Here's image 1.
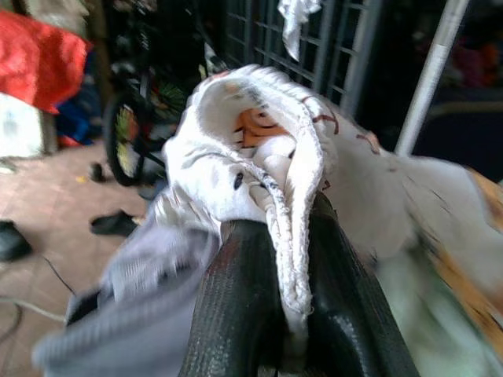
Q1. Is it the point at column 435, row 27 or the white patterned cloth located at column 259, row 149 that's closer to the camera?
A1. The white patterned cloth located at column 259, row 149.

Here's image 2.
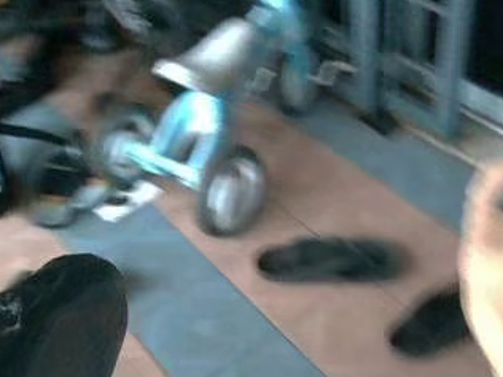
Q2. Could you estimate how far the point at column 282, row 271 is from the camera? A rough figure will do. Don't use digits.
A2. One hundred eight centimetres.

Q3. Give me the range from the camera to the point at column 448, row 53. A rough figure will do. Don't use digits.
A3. One hundred fifteen centimetres.

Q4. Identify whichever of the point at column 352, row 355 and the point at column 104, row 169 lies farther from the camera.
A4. The point at column 104, row 169.

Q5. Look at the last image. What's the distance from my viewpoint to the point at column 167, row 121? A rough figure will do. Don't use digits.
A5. One hundred twenty-four centimetres.

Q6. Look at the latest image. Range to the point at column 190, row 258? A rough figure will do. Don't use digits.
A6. One hundred seventeen centimetres.

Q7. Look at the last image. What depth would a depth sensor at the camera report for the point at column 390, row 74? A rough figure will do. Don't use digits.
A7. One hundred thirty-two centimetres.

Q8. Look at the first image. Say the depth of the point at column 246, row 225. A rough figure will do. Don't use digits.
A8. Seven centimetres.

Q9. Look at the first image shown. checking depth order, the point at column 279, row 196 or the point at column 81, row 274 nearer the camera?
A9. The point at column 279, row 196.

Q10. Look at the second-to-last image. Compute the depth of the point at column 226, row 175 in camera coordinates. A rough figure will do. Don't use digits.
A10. Eight centimetres.

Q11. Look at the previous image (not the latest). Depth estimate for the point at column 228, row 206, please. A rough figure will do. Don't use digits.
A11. Seven centimetres.

